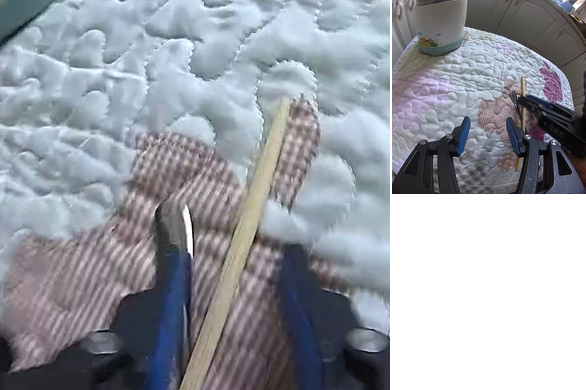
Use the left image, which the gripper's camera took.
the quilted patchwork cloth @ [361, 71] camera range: 5 in
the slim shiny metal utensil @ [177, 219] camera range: 6 in
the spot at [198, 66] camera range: 6 in
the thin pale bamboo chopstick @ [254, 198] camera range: 5 in
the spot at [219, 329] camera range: 5 in
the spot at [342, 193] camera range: 5 in
